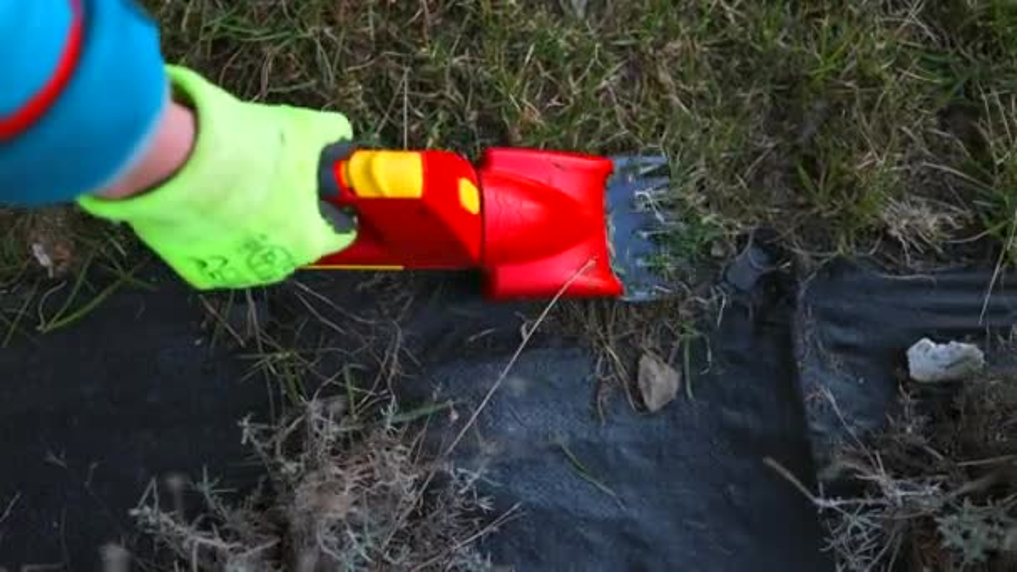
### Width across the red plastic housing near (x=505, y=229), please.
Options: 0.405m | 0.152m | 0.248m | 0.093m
0.093m

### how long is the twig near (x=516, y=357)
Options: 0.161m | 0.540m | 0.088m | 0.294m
0.161m

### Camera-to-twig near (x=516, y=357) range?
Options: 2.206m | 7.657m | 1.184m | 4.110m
1.184m

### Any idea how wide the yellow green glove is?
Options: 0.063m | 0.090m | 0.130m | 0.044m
0.130m

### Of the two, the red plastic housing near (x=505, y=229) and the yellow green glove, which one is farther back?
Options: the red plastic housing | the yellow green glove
the red plastic housing

